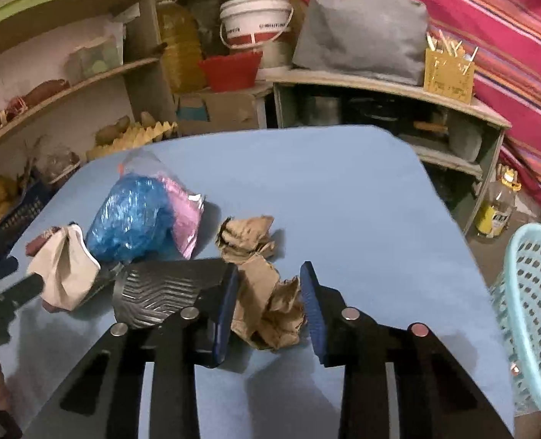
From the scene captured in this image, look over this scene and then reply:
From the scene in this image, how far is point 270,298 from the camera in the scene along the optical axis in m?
0.120

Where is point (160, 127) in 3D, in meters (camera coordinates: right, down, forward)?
(-0.396, -0.329, 0.739)

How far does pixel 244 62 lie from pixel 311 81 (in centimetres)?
23.1

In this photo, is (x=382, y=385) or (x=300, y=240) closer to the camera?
(x=382, y=385)

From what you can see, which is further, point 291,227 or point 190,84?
point 190,84

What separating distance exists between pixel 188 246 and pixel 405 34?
2.530ft

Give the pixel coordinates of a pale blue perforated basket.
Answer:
(534,312)

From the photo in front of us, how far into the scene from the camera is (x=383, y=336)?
64 millimetres

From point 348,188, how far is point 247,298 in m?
0.203

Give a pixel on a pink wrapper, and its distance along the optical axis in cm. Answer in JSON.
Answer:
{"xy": [187, 213], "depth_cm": 21.7}

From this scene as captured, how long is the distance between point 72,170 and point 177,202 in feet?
1.826

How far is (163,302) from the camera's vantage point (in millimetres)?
131

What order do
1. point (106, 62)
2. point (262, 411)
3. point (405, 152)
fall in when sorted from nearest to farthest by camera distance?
point (262, 411) → point (405, 152) → point (106, 62)

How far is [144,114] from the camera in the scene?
0.707m

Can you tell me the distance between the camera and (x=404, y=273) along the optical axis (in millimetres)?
176

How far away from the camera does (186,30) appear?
67.7 cm

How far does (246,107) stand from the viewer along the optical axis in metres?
0.627

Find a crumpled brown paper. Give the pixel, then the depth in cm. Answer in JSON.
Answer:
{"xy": [267, 309], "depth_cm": 12.1}

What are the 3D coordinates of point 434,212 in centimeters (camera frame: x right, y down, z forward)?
(18.8, -0.6, 22.3)

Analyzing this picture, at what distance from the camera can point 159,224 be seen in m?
0.189
